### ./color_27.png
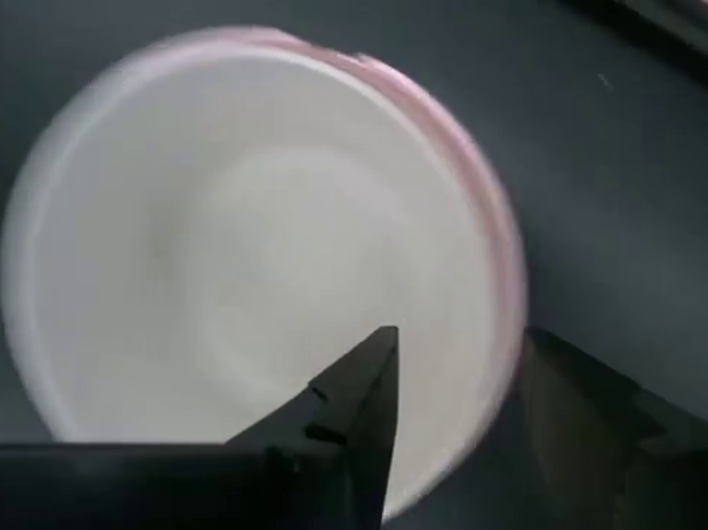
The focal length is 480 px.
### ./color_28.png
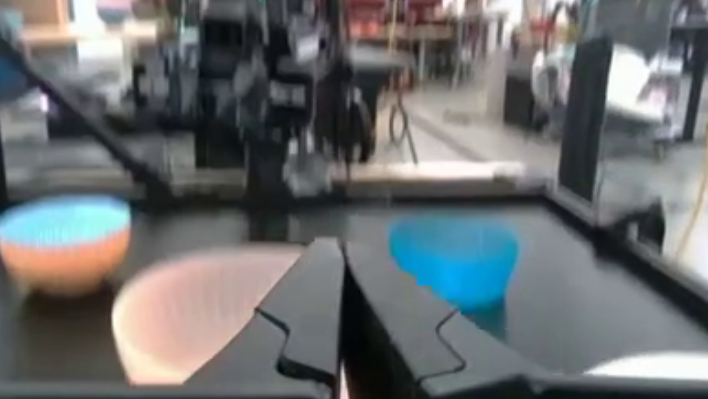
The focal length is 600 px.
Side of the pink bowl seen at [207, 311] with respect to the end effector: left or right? left
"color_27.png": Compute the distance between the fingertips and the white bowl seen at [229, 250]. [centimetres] 13.3 cm
